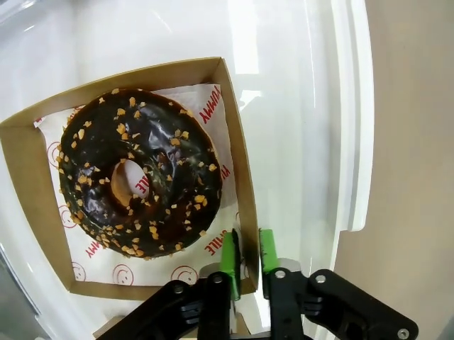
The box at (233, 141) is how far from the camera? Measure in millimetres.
132

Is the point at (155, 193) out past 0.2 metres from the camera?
no

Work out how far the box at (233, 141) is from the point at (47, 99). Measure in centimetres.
10.4

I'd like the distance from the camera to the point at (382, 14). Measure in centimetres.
12.0

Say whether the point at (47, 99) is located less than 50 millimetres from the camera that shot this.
no

